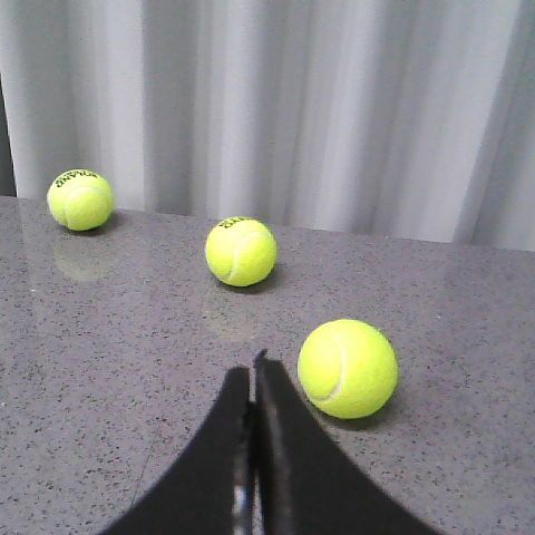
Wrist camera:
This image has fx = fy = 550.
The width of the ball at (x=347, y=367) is 0.066 m.
